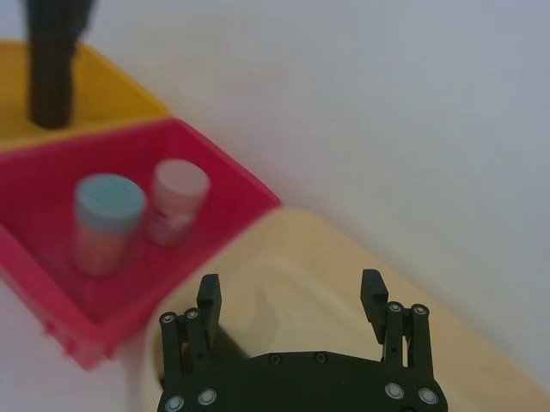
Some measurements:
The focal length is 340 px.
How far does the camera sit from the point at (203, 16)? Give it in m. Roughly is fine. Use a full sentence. Relative to the camera, the point at (203, 16) sits at a depth of 0.39 metres.
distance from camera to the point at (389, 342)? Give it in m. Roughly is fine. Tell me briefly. The depth of the point at (389, 342) is 0.13 metres.
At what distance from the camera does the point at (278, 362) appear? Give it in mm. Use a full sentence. Along the camera's viewing axis, the point at (278, 362) is 112 millimetres out.
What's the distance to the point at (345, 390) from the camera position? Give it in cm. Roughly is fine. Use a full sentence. The point at (345, 390) has a depth from the camera of 10 centimetres.
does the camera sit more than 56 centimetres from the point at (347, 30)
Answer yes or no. no
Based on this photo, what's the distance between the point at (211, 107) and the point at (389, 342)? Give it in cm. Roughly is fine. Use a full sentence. In the real scene, the point at (211, 107) and the point at (389, 342) are separated by 38 centimetres, point to point.
